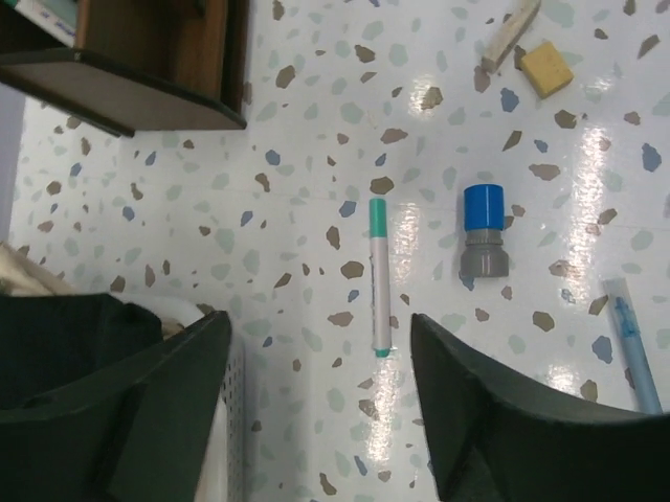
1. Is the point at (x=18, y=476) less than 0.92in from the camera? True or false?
false
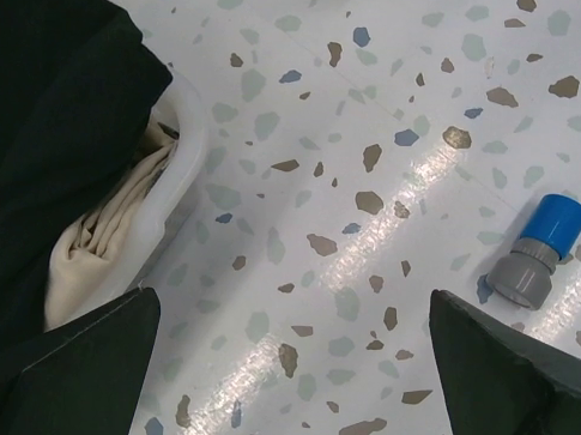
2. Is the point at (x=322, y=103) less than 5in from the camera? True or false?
false
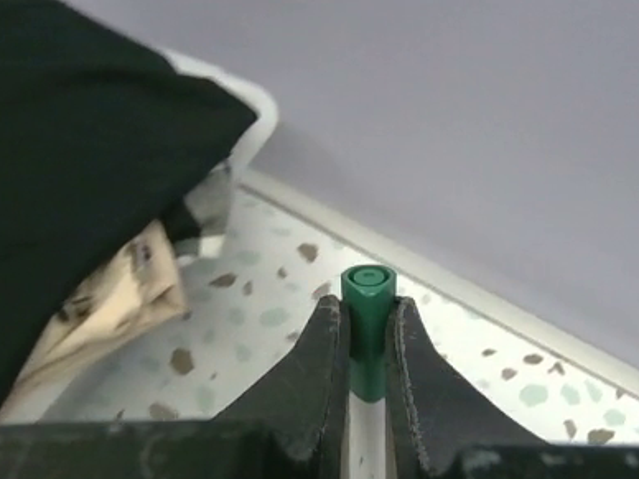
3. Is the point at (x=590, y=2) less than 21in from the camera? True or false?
true
